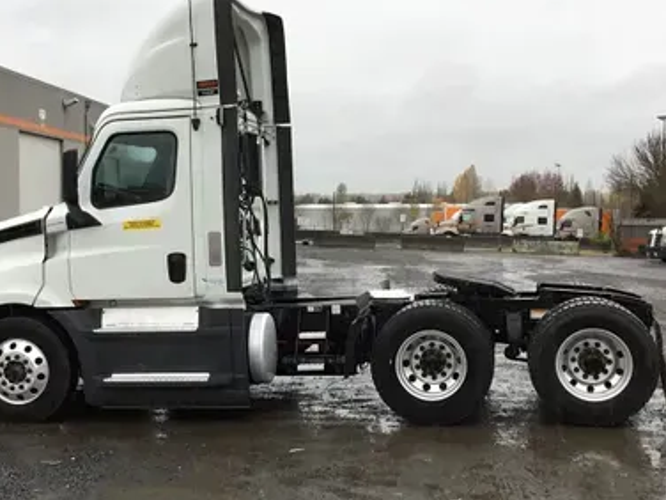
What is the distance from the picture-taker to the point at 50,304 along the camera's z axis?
7827 millimetres

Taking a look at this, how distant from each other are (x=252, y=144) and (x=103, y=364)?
8.24 feet

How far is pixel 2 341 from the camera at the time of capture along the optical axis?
7876mm

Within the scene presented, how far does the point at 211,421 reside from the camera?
27.0 ft

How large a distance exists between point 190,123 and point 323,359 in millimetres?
2439

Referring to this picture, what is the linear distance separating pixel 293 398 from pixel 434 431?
2.06m

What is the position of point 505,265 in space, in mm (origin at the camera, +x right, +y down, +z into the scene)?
(6239, 555, 33028)

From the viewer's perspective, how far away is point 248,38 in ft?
29.3

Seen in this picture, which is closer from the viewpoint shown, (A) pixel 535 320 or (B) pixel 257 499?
(B) pixel 257 499

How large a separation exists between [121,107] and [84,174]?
68cm

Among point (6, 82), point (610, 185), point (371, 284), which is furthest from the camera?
point (610, 185)

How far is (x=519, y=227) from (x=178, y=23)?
168 feet

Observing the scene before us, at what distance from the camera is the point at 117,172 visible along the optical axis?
25.6 feet

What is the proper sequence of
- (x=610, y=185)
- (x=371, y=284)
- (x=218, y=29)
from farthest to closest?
(x=610, y=185)
(x=371, y=284)
(x=218, y=29)

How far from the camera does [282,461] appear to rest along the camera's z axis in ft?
22.5

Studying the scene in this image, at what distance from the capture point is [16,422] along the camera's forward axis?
314 inches

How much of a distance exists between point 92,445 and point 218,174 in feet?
8.11

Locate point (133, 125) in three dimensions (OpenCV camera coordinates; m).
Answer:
(-1.73, -1.08, 7.81)

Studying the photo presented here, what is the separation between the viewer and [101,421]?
813cm

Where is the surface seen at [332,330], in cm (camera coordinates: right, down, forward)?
(-1, 74, 832)

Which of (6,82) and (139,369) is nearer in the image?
(139,369)

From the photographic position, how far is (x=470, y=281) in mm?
8422

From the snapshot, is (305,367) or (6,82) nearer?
(305,367)
